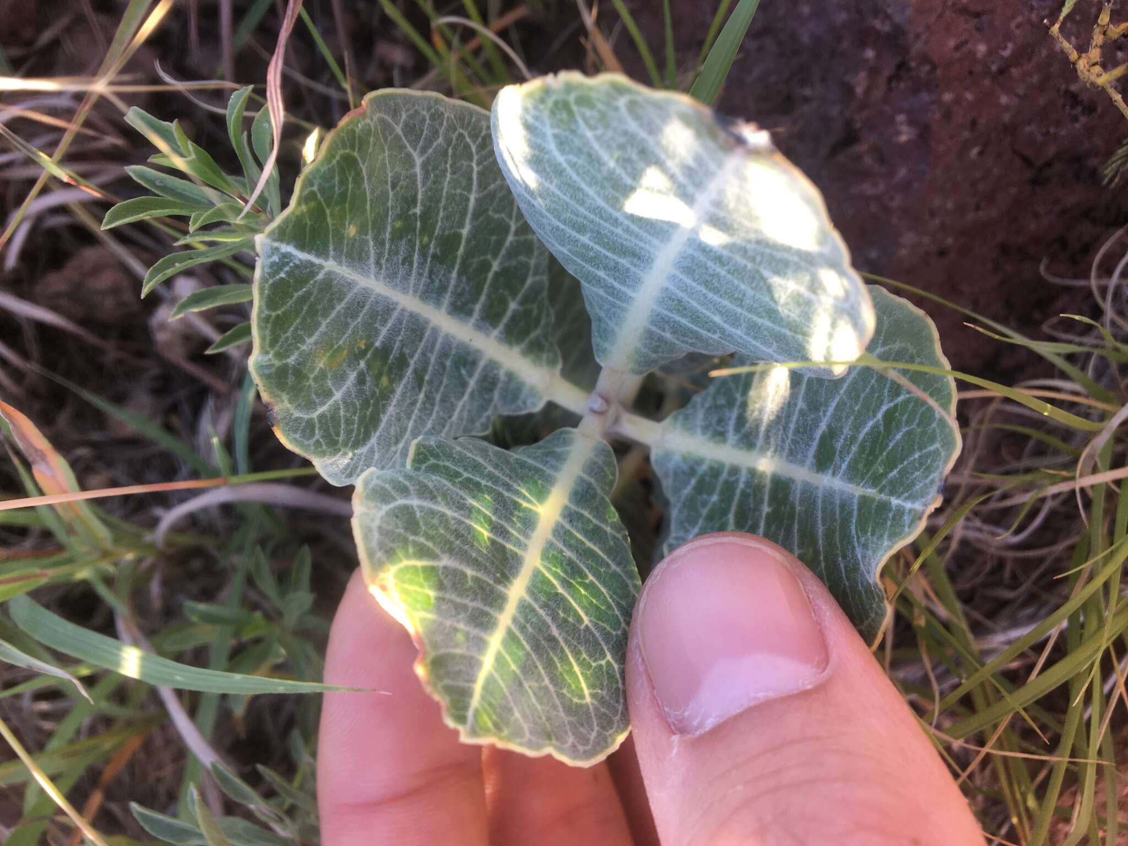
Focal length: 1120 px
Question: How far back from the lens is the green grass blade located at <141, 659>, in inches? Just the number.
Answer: 4.1

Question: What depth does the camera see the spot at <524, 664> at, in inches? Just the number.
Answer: 3.6

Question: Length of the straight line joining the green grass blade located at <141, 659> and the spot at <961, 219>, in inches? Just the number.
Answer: 3.8

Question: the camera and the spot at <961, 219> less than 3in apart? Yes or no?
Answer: no

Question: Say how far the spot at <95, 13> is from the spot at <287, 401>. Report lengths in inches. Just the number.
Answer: 3.1

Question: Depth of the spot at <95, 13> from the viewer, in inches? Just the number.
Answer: 5.7

